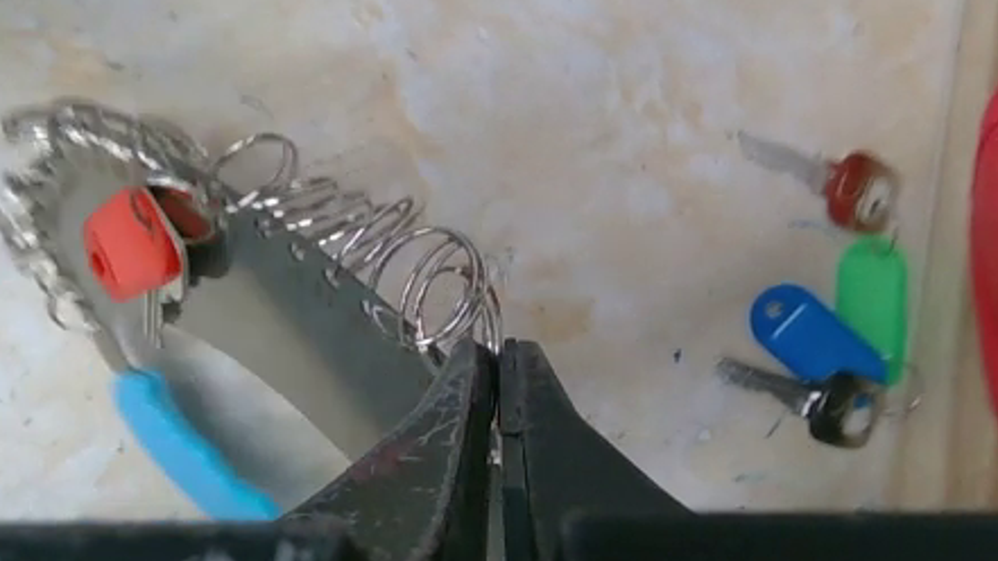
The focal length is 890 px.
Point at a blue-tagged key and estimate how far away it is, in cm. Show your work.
Location: (790, 322)
Opposite edges: (791, 373), (840, 319)
Size in pixels = sqrt((840 - 791)^2 + (373 - 319)^2) = 73 px
Actual size ≈ 2.2 cm
Distance = focal length * actual size / size in pixels = 890 * 2.2 / 73 = 26.8 cm
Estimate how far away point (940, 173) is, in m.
0.273
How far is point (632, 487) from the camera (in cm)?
8.5
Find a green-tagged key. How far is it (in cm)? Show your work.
Location: (872, 288)
Opposite edges: (836, 311), (906, 311)
Size in pixels = 906 - 836 = 70 px
Actual size ≈ 2.1 cm
Distance = focal length * actual size / size in pixels = 890 * 2.1 / 70 = 26.7 cm
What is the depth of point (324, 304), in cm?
18.3
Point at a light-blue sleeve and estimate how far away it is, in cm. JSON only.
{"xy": [188, 458], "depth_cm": 24.7}
